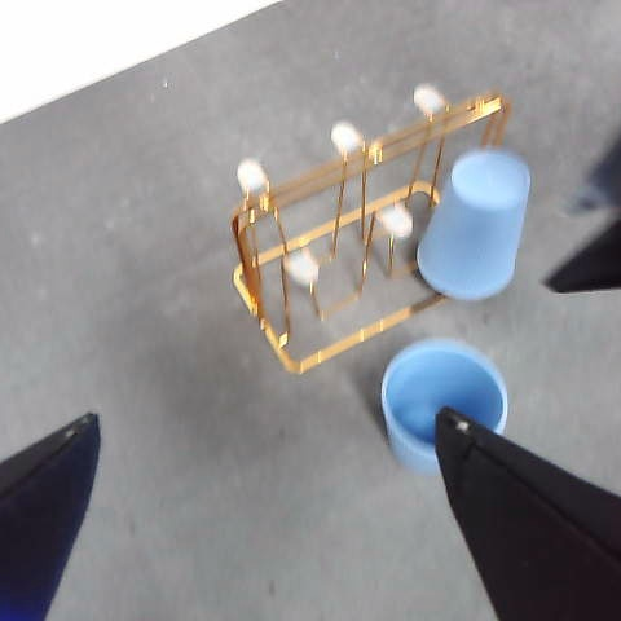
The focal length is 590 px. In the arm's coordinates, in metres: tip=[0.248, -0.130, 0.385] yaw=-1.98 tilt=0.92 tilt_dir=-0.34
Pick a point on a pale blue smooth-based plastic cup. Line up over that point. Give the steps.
Pale blue smooth-based plastic cup: pixel (435, 374)
Spot straight below the gripper: (320, 608)
Gap right in the image ≈ 0.098 m
Gap up in the image ≈ 0.151 m
Image right, in the arm's axes = (cos(yaw), sin(yaw)) = (cos(-1.98), sin(-1.98)) = (-0.398, -0.917)
Image up, in the arm's axes = (-sin(yaw), cos(yaw)) = (0.917, -0.398)
Move = gap right × image right + gap up × image up = 0.098 × (-0.398, -0.917) + 0.151 × (0.917, -0.398) = (0.099, -0.150) m
Goal = tip + move = (0.248, -0.130) + (0.099, -0.150) = (0.347, -0.280) m
Length of the move = √(0.099² + (-0.150)²) = 0.180 m
Lined up before the move (within 0.02 m)? 0.180 ≥ 0.02, so no
